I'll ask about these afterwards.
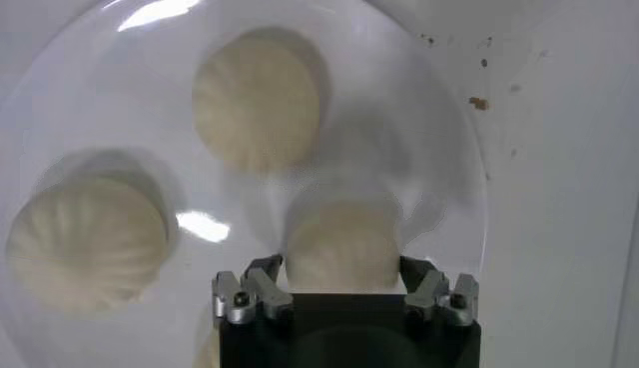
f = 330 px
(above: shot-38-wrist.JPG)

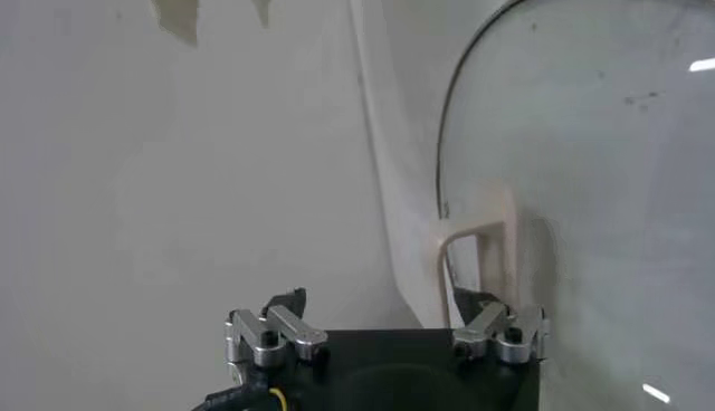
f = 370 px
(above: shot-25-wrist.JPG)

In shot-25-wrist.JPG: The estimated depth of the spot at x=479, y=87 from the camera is 23.6 centimeters.
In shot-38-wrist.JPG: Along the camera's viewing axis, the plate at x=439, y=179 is 23.4 centimeters out.
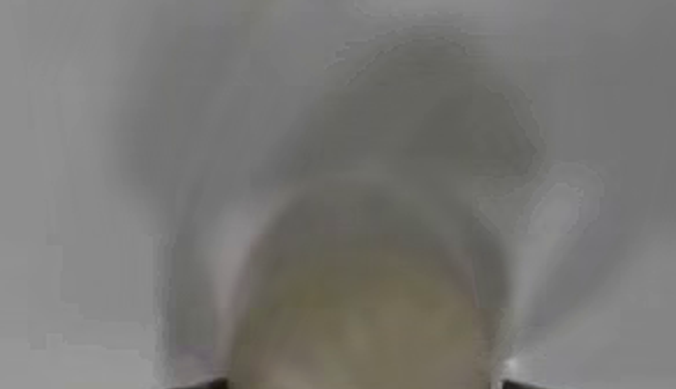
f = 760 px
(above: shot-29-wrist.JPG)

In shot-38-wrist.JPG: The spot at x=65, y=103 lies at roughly 19.2 centimeters from the camera.
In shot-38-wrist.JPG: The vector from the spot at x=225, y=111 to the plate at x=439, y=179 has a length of 15.3 centimeters.
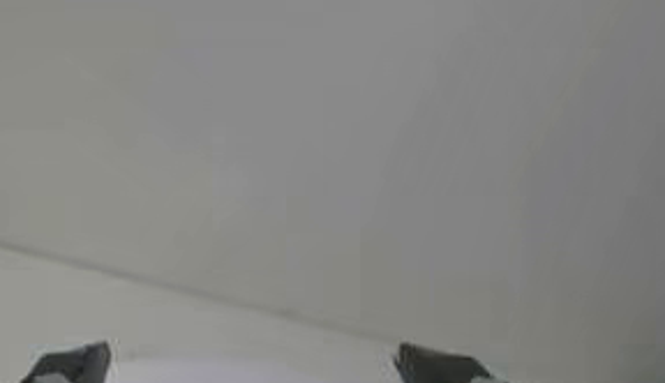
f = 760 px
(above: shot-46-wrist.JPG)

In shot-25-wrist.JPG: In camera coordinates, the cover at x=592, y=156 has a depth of 15.9 centimeters.
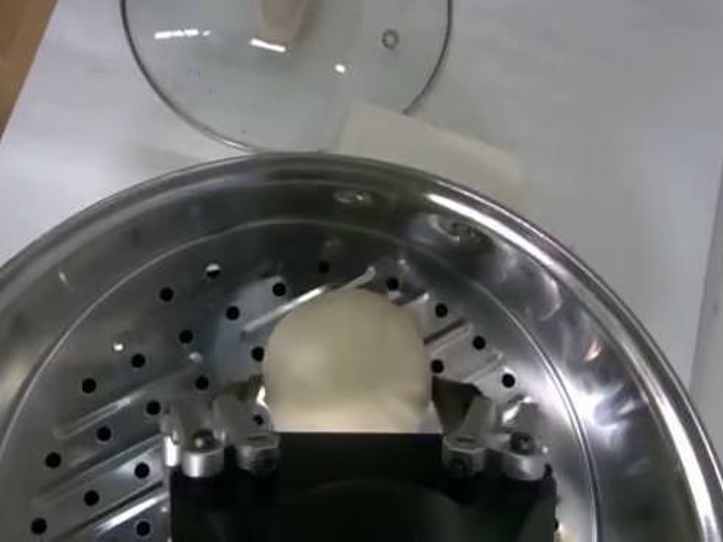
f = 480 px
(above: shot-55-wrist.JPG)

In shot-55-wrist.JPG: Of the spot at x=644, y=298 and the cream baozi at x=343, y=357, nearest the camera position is the cream baozi at x=343, y=357.
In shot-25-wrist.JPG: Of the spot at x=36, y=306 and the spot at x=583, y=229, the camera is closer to the spot at x=583, y=229.
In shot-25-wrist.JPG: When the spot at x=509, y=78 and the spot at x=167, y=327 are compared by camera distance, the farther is the spot at x=167, y=327.
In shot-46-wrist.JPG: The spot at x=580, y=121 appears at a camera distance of 55.9 centimeters.
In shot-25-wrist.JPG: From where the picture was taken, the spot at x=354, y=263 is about 63.7 centimeters away.
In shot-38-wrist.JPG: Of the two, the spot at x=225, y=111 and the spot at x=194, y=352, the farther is the spot at x=194, y=352.
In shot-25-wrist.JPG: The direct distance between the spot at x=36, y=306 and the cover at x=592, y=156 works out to 75.4 centimeters.
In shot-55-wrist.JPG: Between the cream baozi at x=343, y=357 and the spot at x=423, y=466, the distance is 8.1 centimeters.
